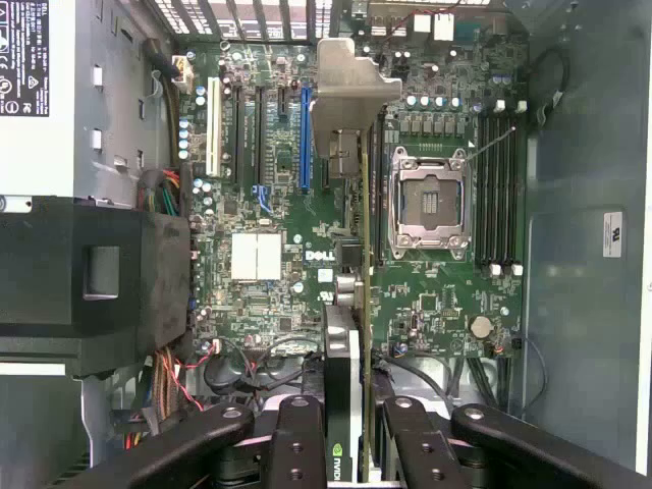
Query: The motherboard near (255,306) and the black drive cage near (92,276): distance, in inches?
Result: Roughly 6.2 inches in a straight line.
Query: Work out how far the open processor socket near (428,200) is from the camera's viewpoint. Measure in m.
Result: 0.369 meters.
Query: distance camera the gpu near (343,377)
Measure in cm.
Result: 12.9 centimeters, roughly.
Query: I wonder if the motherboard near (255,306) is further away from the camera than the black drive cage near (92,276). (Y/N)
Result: Y
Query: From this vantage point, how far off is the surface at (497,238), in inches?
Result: That's 14.7 inches.
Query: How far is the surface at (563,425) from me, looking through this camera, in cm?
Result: 28.1 centimeters from the camera.
